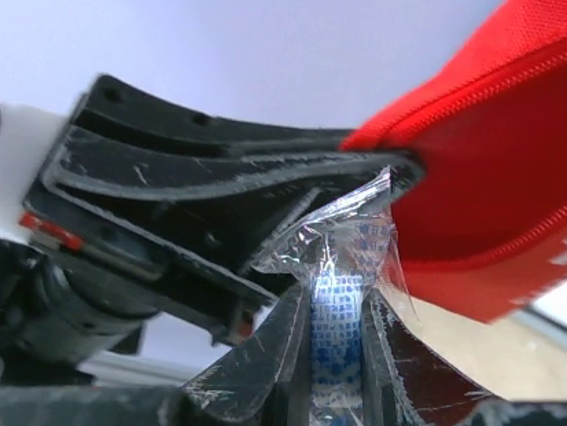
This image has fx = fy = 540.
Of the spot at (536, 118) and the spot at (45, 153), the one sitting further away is the spot at (45, 153).
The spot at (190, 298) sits 20.8 cm from the camera.
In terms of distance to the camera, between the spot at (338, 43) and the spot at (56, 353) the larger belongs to the spot at (338, 43).
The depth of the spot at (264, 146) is 19.4 cm.
